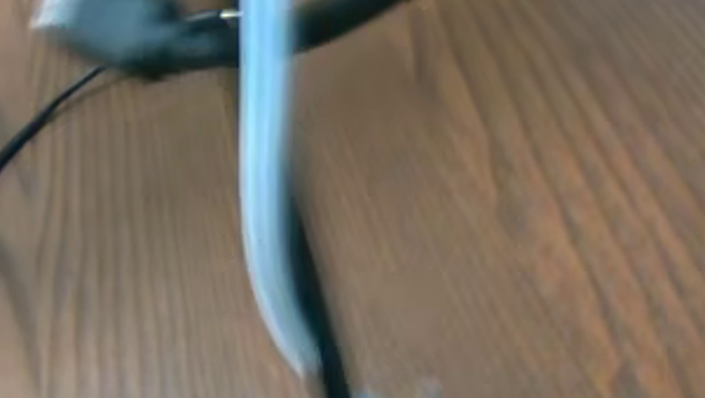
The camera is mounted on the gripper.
Say the depth of pixel [293, 92].
A: 356 millimetres B: 657 millimetres C: 193 millimetres D: 105 millimetres
-> A
I need to know which is nearer the camera, pixel [448, 300] or pixel [24, 270].
A: pixel [24, 270] B: pixel [448, 300]
-> B
Estimate the distance between the camera and pixel [439, 284].
A: 146 millimetres B: 273 millimetres
-> B
